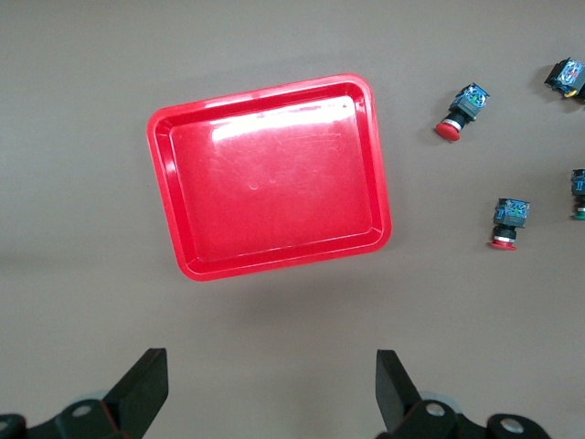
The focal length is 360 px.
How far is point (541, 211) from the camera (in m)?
0.56
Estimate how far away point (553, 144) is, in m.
0.54
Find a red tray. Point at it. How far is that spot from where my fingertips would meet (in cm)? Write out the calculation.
Where the fingertips would meet: pixel (273, 357), depth ≈ 16.4 cm
Red tray: pixel (271, 173), depth ≈ 54.4 cm
Forward = object depth - fingertip depth = 54.4 - 16.4 = 38.0 cm
Right of the fingertips ≈ -2.7 cm
Down from the fingertips ≈ -13.9 cm
Total distance = √(forward² + right² + down²) = √(38.0² + (-2.7)² + (-13.9)²) = 40.6 cm
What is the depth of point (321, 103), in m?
0.53
